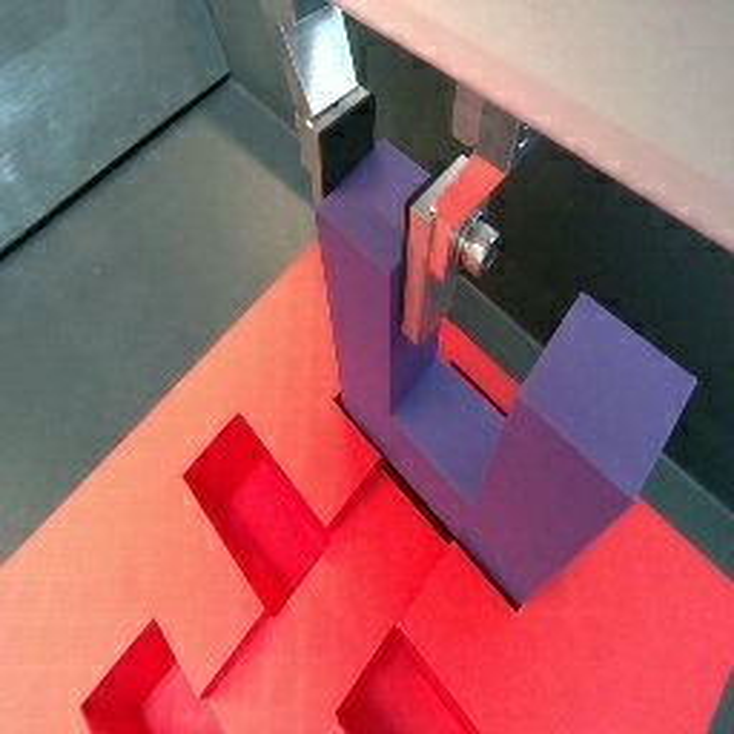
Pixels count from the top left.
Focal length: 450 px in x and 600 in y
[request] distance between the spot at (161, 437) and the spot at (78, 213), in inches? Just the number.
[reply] 8.8
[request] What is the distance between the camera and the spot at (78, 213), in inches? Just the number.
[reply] 13.9
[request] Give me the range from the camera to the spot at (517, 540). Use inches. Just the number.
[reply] 5.9
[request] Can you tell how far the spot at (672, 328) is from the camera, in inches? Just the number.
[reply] 8.8
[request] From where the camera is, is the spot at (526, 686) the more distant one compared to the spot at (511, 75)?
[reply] yes
